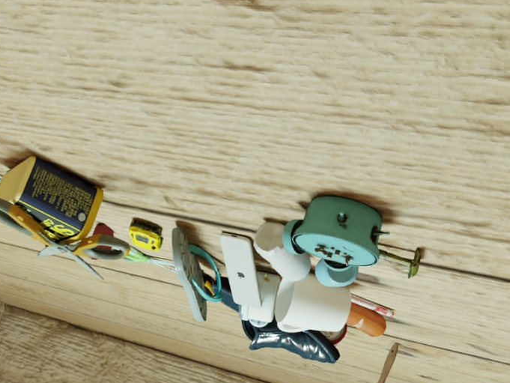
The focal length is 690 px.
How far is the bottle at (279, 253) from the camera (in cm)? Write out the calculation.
Opposite edges: (259, 226), (303, 279)
Physical size across the view ~ 8.6 cm
Apparent size = sqrt((303 - 259)**2 + (279 - 226)**2) = 69 px
Distance from the camera = focal length * physical size / apparent size = 690 * 8.6 / 69 = 86.0 cm
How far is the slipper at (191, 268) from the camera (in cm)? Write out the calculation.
Opposite edges: (172, 230), (206, 316)
Physical size across the view ~ 14.2 cm
Apparent size = sqrt((206 - 172)**2 + (316 - 230)**2) = 92 px
Distance from the camera = focal length * physical size / apparent size = 690 * 14.2 / 92 = 106.5 cm
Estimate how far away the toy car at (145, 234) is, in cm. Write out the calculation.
Opposite edges: (128, 233), (161, 233)
Physical size across the view ~ 5.0 cm
Apparent size = 161 - 128 = 33 px
Distance from the camera = focal length * physical size / apparent size = 690 * 5.0 / 33 = 104.5 cm
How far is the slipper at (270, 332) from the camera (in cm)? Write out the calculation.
Opposite edges: (220, 291), (338, 358)
Physical size across the view ~ 23.5 cm
Apparent size = sqrt((338 - 220)**2 + (358 - 291)**2) = 136 px
Distance from the camera = focal length * physical size / apparent size = 690 * 23.5 / 136 = 119.2 cm
